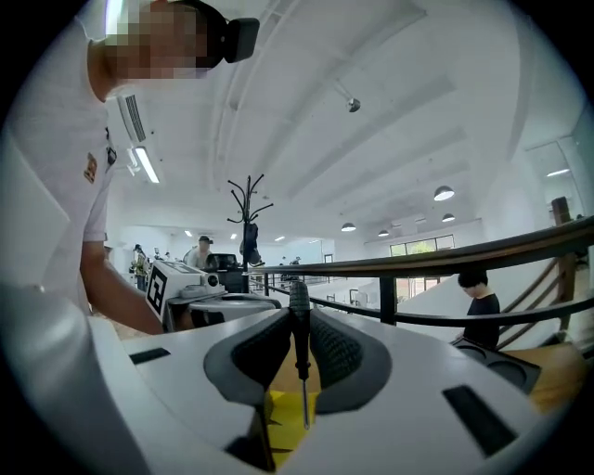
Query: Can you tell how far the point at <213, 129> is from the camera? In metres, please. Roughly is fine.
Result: 2.44
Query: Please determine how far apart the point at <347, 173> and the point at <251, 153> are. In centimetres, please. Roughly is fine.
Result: 320
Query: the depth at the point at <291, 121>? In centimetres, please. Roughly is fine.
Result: 270
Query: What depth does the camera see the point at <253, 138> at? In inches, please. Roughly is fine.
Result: 121
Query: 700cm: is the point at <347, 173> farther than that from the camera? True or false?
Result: False
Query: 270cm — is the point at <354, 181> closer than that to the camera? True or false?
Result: False
